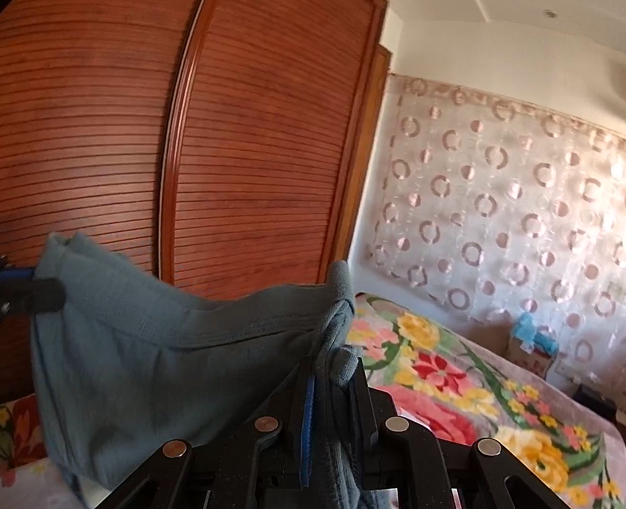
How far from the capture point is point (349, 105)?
106.8cm

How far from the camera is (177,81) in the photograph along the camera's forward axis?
616mm

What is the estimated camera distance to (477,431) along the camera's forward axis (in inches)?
25.37

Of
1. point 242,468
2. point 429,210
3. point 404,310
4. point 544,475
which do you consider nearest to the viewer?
point 242,468

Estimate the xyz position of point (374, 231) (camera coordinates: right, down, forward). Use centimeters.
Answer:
(43.3, -17.0, 213.3)

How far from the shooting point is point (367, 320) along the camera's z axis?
113.0cm

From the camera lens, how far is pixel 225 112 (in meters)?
0.757

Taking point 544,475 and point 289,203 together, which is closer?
point 544,475

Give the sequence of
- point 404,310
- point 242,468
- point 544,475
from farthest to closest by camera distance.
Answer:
point 404,310, point 544,475, point 242,468

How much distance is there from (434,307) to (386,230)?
61.7cm

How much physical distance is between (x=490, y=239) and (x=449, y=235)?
26.5cm

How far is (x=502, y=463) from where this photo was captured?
5.4 centimetres

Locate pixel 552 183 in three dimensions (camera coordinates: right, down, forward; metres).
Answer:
(1.304, -0.444, 1.274)

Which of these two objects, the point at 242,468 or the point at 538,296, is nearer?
the point at 242,468

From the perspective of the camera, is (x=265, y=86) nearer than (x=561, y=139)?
Yes

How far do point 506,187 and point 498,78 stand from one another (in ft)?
2.390

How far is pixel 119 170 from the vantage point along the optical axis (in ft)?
2.005

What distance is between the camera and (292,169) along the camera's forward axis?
1.004 meters

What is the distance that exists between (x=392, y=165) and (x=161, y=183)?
1643mm

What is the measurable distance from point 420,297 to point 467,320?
13.95 inches

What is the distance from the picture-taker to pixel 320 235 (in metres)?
1.212

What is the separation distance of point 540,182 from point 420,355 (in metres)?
1.234

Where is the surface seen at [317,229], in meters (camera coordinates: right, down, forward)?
(0.016, -0.097, 1.190)
